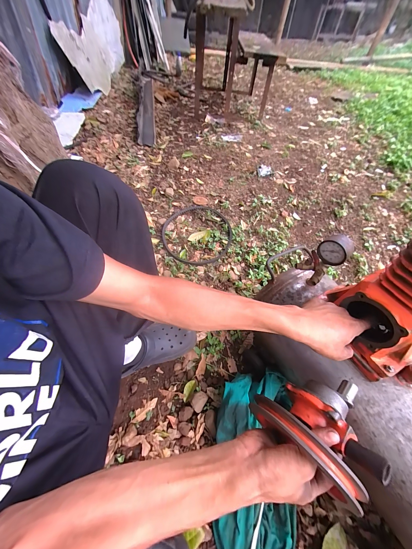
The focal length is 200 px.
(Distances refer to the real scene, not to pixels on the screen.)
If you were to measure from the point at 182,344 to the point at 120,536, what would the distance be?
37.0cm

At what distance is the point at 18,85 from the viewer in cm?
44.5

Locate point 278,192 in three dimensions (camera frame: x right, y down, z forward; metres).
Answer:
(0.412, -0.469, 1.150)

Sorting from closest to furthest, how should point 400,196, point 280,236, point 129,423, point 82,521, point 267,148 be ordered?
point 82,521 < point 129,423 < point 280,236 < point 400,196 < point 267,148

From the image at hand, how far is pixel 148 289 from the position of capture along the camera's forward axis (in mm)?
301

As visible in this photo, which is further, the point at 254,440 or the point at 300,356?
the point at 300,356

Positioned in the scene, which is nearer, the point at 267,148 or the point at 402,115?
the point at 267,148

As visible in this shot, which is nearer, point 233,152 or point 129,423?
point 129,423

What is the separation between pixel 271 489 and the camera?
8.45 inches

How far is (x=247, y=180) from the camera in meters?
1.21

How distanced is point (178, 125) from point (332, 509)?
219.1 cm

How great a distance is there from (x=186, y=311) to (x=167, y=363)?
1.216ft

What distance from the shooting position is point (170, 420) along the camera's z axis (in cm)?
51.9

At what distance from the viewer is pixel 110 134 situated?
1371 millimetres

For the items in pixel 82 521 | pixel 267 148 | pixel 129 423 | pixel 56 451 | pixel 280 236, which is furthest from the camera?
pixel 267 148

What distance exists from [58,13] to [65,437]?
236.2cm

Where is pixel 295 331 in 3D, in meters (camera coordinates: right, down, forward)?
(0.127, 0.080, 0.286)

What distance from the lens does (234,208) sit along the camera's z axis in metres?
1.05

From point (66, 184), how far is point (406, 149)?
2.11 metres

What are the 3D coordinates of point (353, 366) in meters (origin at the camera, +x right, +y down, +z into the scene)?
(0.265, 0.165, 0.361)

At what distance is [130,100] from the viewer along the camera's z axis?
69.18 inches

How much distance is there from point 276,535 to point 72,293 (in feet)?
1.94

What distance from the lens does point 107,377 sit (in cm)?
36.8
